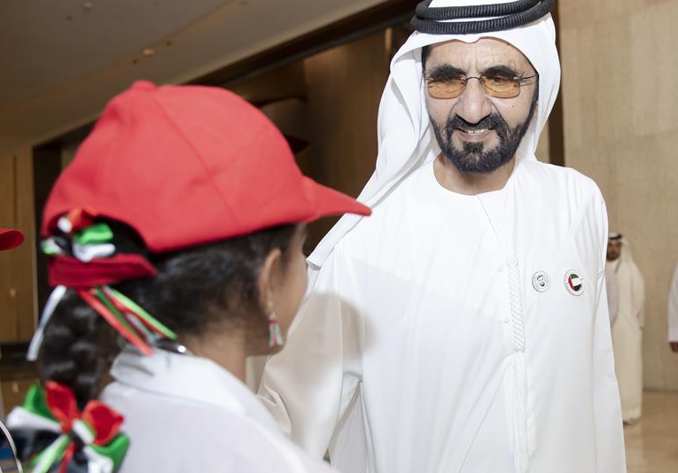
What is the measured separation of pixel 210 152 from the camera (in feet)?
3.17

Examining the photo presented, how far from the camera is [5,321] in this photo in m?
24.0

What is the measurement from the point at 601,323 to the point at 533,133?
55 cm

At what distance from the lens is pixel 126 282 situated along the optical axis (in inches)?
39.8

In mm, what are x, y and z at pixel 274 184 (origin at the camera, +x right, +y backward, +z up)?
(-83, -1012, 67)

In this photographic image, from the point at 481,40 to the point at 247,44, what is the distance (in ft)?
37.5

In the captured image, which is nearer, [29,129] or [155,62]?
[155,62]

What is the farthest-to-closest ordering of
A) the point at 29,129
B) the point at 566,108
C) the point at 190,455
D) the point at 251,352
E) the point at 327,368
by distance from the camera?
the point at 29,129
the point at 566,108
the point at 327,368
the point at 251,352
the point at 190,455

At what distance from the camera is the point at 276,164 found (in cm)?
102

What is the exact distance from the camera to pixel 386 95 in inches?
84.5

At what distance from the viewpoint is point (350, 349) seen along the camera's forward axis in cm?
190

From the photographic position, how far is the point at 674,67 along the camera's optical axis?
10.1 meters

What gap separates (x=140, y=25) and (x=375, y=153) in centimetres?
403

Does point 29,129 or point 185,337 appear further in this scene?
point 29,129

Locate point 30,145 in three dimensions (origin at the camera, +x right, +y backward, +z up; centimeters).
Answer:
(-834, -2126, 245)

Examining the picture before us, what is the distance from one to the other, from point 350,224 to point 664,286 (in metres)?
9.26

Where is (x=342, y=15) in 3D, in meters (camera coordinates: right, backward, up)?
(0.05, -11.36, 3.18)

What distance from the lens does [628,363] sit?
891cm

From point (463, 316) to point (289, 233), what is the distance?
903 millimetres

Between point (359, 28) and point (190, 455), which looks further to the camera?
point (359, 28)

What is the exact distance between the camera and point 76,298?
1020 mm

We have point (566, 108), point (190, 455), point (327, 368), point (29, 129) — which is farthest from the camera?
point (29, 129)

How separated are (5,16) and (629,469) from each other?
387 inches
